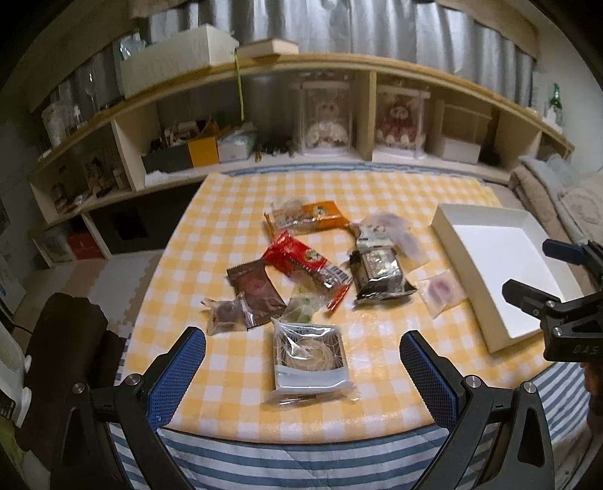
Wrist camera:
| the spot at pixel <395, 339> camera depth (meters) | 0.256 |
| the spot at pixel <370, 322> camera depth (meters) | 0.272 |
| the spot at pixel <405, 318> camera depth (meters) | 0.273 |
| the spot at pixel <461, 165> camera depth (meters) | 0.580 |
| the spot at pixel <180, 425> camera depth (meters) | 0.173 |
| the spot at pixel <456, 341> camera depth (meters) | 0.243 |
